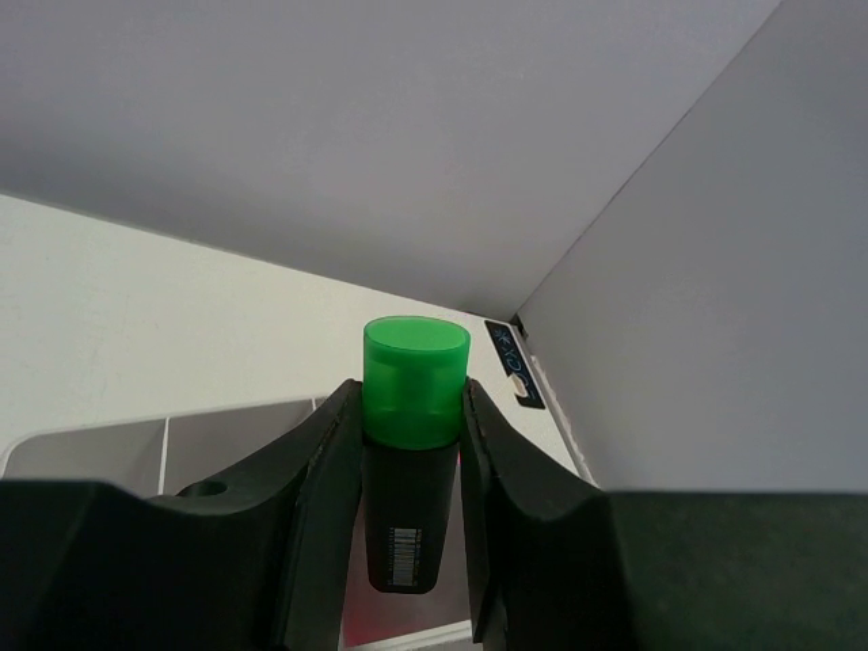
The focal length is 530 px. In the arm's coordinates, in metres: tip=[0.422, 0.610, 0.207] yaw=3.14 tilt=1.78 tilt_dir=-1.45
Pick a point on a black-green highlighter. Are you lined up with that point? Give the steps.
Black-green highlighter: pixel (417, 356)
Spot straight below the gripper: (411, 392)
Error right in the picture: about -0.011 m
Error up in the picture: about -0.013 m (measured in the arm's xy plane; from this camera angle, the point appears above the landing spot)
Picture right, in the arm's axes = (cos(yaw), sin(yaw)) = (cos(3.14), sin(3.14)) = (-1.000, 0.002)
Picture up, in the arm's axes = (-sin(yaw), cos(yaw)) = (-0.002, -1.000)
Move = error right * picture right + error up * picture up = -0.011 * (-1.000, 0.002) + (-0.013) * (-0.002, -1.000) = (0.011, 0.013) m
Goal = tip + move = (0.422, 0.610) + (0.011, 0.013) = (0.433, 0.623) m
Distance to move = sqrt(0.011^2 + 0.013^2) = 0.017 m
Lined up (within 0.02 m)? 0.017 < 0.02, so yes
